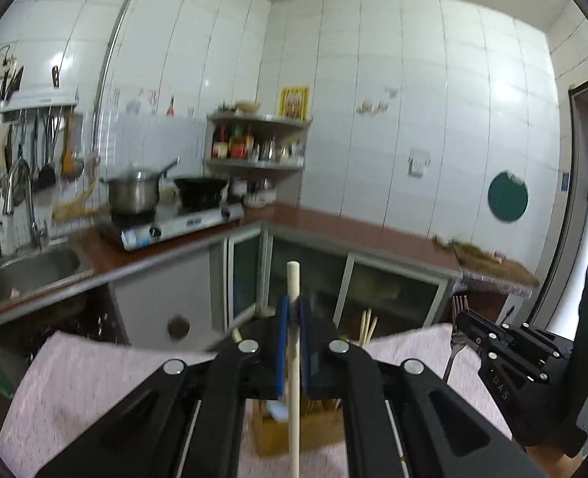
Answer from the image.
Q1. distance camera the long cream chopstick near x=294, y=276
(Unit: m) Tell me briefly.
A1. It's about 0.142 m away.

Q2. What's the range from the camera to the surface at x=352, y=368, in m? Tell me briefly.
A2. Looks like 0.072 m.

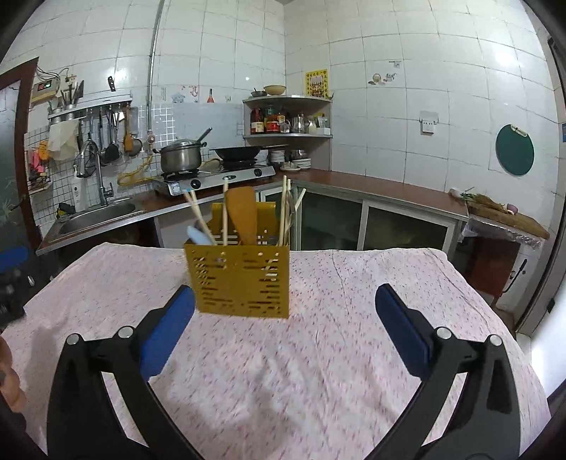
Q3. distance camera the yellow utensil holder near x=240, y=280
(Unit: m) Tell me briefly.
A3. It's about 0.306 m away.

Q4. What's the range from the camera to the surface at x=381, y=122, in m? Tell me briefly.
A4. Looks like 1.396 m.

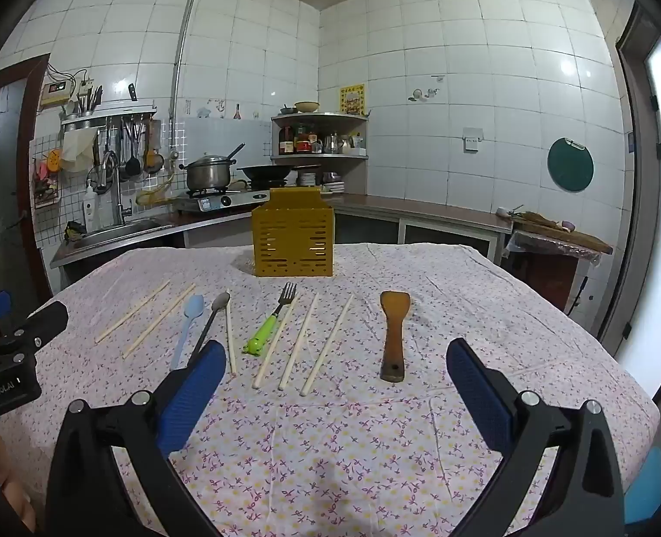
Q5. distance camera the surface at x=156, y=377
(Unit: m) Tell me briefly.
A5. It's about 0.231 m away.

Q6. What's the range from the camera to the surface at x=146, y=134, in m? Tell me briefly.
A6. Looks like 1.106 m.

